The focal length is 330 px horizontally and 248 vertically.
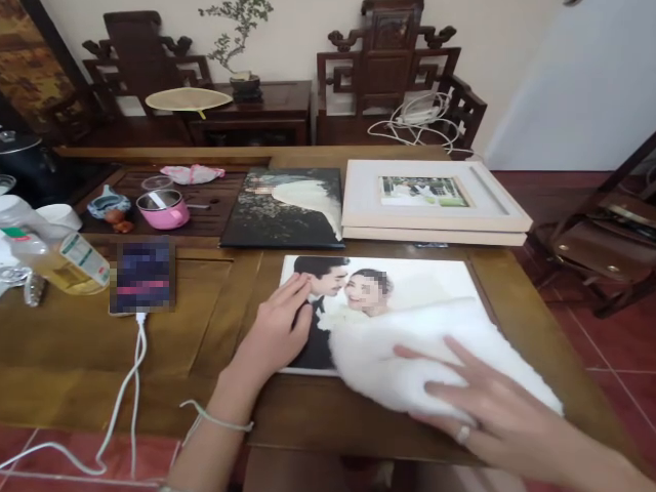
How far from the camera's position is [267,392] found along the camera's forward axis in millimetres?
365

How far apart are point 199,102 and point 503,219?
111.3 centimetres

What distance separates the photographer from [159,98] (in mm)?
1077

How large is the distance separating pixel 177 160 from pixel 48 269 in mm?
513

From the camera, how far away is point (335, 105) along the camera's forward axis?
149.7 cm

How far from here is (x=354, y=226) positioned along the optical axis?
500 millimetres

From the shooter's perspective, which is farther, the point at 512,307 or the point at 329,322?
the point at 512,307

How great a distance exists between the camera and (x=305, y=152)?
79.4 cm

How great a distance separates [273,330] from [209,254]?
23.2 cm

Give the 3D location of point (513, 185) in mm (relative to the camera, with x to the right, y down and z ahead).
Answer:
(1280, -565, 2387)

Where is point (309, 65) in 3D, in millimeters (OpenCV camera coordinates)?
(-80, -1037, 1334)

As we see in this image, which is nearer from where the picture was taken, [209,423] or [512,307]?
[209,423]

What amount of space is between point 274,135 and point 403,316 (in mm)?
1223

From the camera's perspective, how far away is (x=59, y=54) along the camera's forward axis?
1.189m

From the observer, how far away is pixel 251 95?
1160mm

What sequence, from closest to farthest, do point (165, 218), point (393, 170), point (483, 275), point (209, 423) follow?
point (209, 423), point (483, 275), point (165, 218), point (393, 170)

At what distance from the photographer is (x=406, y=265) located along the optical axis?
18.80 inches

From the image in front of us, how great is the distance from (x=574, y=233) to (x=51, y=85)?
80.85 inches

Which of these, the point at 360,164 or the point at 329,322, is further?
the point at 360,164

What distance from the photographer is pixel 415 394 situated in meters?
0.282

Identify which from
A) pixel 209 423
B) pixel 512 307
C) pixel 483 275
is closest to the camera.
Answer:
pixel 209 423

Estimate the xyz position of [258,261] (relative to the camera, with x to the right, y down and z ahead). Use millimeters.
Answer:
(-107, 32, 502)

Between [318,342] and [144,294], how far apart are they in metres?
0.233
